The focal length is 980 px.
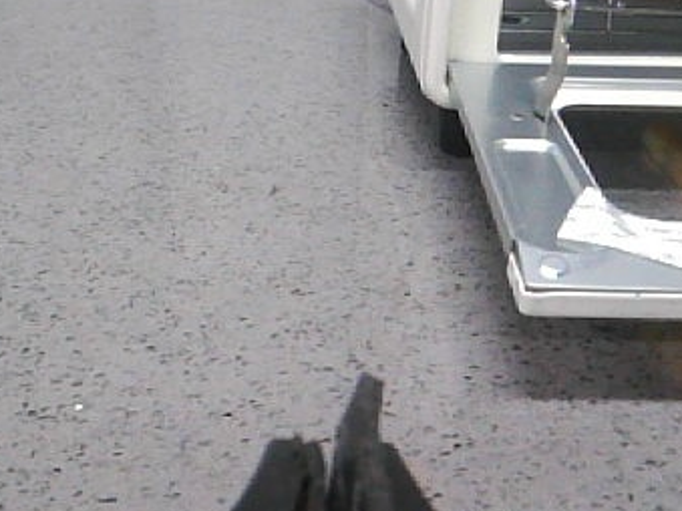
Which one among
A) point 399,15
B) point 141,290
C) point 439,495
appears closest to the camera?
point 439,495

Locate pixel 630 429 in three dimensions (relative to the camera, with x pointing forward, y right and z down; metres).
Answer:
(0.240, 0.071, 0.042)

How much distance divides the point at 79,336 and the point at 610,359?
0.475ft

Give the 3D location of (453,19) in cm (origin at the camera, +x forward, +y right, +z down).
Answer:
(36.4, 4.1, -8.6)

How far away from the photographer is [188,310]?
11.14 inches

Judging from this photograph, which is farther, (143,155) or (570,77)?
(143,155)

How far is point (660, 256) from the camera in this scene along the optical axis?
24.7 centimetres

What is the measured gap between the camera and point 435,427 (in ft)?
0.782

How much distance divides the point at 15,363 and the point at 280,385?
6.9cm

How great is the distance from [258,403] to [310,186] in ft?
0.449

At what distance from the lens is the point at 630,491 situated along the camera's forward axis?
220 mm

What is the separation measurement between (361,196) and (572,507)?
0.558ft

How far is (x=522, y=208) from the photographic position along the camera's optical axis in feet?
0.879

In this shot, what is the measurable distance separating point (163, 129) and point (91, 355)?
174mm

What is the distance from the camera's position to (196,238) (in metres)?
0.325

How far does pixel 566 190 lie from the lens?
10.97 inches

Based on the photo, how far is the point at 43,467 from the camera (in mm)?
221

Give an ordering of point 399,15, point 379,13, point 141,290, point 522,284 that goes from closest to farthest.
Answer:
point 522,284, point 141,290, point 399,15, point 379,13

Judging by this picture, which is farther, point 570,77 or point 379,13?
point 379,13

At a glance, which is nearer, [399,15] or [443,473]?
[443,473]

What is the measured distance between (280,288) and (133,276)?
0.148ft

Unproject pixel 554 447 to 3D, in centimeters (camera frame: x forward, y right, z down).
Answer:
(23.3, 5.1, 4.6)

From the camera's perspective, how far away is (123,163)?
381 millimetres
